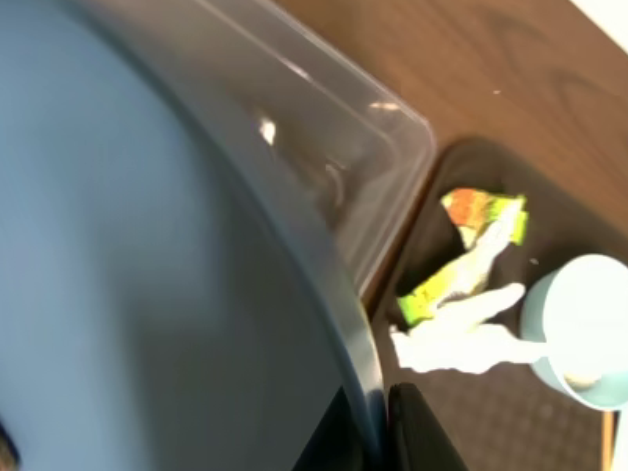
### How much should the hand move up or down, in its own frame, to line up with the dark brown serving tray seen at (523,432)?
down 0.250 metres

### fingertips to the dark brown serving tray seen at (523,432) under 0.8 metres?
yes

